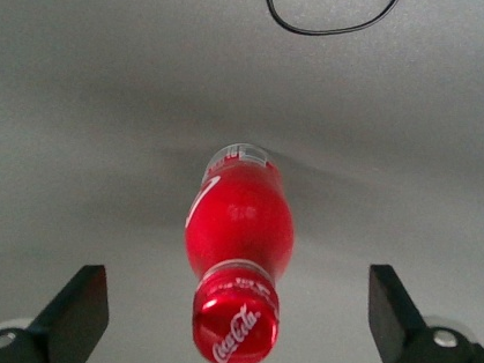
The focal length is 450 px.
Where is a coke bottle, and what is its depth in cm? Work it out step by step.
Position in the image: (238, 223)
Edge pixels: (188, 256), (290, 256)
Apparent size = 290 - 188 = 102 px
True size ≈ 4.4 cm
Depth = focal length · true size / apparent size = 450 · 4.4 / 102 = 19.4 cm
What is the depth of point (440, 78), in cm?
30.7
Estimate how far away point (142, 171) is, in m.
0.305
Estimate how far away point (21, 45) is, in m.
0.292
